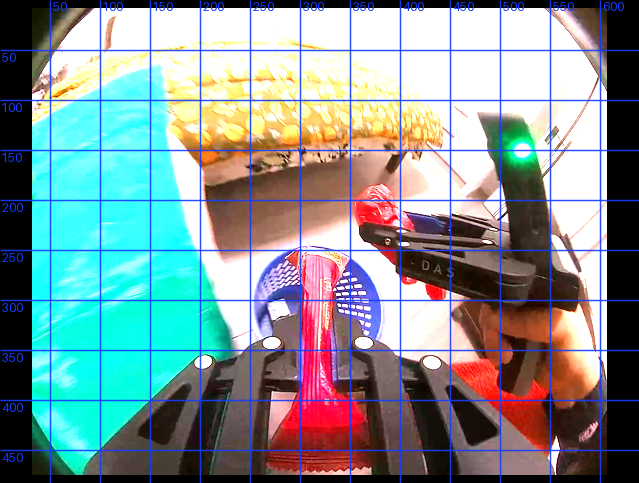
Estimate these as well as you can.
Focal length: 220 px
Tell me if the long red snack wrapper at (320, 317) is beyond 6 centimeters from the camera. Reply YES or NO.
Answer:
YES
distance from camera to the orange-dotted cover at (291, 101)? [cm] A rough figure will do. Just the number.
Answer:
43
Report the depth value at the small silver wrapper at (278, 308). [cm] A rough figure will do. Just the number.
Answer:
54
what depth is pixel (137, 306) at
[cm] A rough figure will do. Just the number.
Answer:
10
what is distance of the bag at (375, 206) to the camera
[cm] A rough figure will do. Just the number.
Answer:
18
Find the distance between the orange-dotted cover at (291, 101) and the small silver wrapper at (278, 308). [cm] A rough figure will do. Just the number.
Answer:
51
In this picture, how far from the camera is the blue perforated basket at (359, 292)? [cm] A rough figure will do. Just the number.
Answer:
46
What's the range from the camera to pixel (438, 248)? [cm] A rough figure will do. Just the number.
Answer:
11
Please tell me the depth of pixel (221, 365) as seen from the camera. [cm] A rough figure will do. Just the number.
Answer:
7
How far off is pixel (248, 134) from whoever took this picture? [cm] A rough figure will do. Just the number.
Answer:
40
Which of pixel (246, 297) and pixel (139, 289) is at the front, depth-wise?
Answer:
pixel (139, 289)
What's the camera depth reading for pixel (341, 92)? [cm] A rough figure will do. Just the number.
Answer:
50
